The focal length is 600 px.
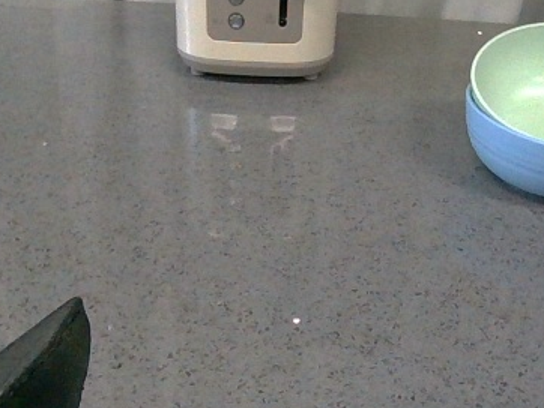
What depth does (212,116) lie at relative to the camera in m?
0.515

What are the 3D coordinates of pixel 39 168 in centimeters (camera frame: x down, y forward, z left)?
(-2.5, 43.0, 16.6)

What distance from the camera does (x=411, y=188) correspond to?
424 mm

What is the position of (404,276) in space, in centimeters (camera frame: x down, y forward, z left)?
(4.1, 34.1, -7.6)

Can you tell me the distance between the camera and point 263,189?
415 millimetres

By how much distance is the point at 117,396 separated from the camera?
0.263m

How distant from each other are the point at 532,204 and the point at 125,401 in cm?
29.9

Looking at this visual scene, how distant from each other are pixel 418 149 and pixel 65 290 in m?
0.288

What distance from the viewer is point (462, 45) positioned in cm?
71.2

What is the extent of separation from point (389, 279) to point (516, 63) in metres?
0.220

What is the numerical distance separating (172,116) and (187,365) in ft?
0.917

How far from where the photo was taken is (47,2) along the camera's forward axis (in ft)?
2.619

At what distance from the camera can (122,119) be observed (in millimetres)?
503

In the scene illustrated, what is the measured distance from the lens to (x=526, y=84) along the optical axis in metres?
0.459

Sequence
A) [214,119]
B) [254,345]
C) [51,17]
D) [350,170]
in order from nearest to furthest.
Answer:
[254,345], [350,170], [214,119], [51,17]

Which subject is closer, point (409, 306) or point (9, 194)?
point (409, 306)

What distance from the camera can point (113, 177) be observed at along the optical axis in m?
0.422

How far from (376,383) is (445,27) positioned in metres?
0.609

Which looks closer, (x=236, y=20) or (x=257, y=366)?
(x=257, y=366)

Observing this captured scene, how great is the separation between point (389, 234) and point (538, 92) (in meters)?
0.191

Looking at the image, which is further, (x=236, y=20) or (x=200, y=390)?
(x=236, y=20)

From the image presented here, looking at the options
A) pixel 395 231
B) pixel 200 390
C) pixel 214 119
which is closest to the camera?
pixel 200 390

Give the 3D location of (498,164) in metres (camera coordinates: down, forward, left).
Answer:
(-0.027, 0.398, -0.151)
